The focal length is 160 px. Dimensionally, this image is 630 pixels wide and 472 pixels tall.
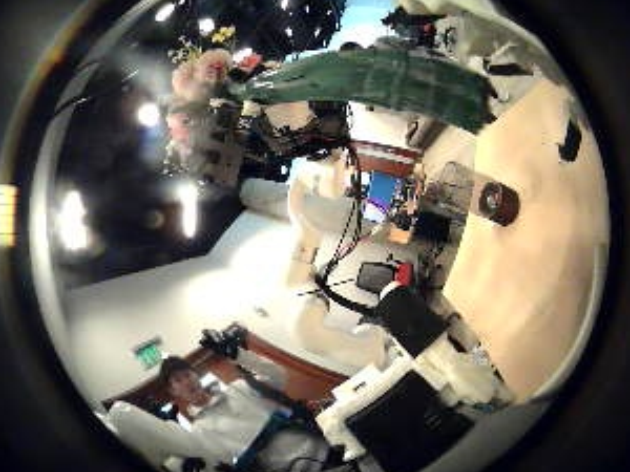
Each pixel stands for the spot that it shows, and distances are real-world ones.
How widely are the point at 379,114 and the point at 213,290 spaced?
208.69 inches

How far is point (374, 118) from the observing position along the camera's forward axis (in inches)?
134.93

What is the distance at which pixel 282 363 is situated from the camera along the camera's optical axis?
1.26 m

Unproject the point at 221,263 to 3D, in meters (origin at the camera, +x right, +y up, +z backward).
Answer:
(-1.571, -0.474, -2.429)

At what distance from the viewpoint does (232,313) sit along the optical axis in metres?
1.63

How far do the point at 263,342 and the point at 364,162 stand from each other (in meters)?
4.29

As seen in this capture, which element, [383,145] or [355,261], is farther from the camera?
[383,145]

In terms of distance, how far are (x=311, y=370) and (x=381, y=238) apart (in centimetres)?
235.9

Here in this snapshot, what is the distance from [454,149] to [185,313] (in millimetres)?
4110

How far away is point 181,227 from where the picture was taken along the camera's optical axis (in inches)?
91.83

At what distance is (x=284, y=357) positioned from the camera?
1314 millimetres

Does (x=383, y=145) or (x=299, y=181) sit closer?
(x=299, y=181)

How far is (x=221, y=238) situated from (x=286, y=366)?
260.8 centimetres

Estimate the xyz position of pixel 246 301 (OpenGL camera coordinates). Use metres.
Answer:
(-0.876, -0.845, -1.877)

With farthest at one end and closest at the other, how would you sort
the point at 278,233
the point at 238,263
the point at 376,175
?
the point at 278,233
the point at 238,263
the point at 376,175

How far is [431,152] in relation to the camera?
100.35 inches

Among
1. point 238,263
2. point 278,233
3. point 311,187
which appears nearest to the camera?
point 311,187

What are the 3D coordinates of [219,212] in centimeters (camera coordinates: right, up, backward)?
(-208.0, 48.1, -311.0)

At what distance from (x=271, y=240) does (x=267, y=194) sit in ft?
3.13

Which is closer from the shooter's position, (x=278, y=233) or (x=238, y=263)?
(x=238, y=263)

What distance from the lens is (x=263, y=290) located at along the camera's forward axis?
2122 mm

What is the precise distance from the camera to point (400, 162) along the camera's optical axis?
353.3cm

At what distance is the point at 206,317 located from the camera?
4.679 feet
